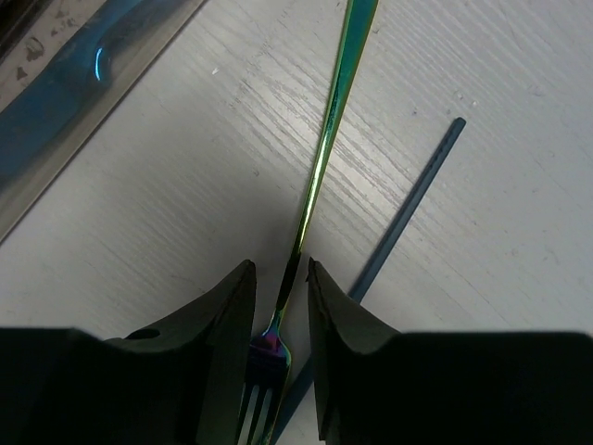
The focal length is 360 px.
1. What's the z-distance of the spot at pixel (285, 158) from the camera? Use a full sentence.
The estimated depth of the spot at pixel (285, 158) from the camera is 14.7 centimetres.
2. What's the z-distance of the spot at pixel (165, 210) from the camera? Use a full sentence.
The estimated depth of the spot at pixel (165, 210) from the camera is 14.8 centimetres.
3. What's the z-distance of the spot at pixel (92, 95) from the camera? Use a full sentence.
The estimated depth of the spot at pixel (92, 95) from the camera is 13.8 centimetres.
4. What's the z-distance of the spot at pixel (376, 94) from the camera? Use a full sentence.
The estimated depth of the spot at pixel (376, 94) from the camera is 14.5 centimetres.
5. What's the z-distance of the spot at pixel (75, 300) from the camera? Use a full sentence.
The estimated depth of the spot at pixel (75, 300) from the camera is 15.2 centimetres.
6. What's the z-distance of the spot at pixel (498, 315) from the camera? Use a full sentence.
The estimated depth of the spot at pixel (498, 315) from the camera is 16.0 centimetres.
